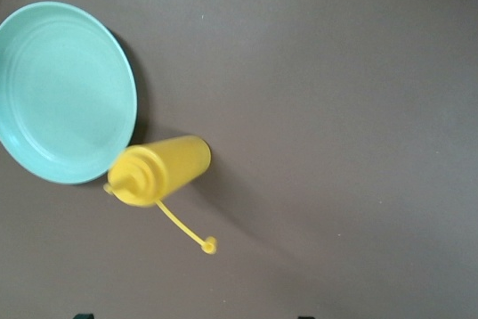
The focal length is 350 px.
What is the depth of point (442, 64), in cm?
32.3
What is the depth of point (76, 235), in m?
0.464
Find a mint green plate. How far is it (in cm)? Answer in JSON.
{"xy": [60, 94], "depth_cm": 40.9}
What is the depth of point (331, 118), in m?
0.356
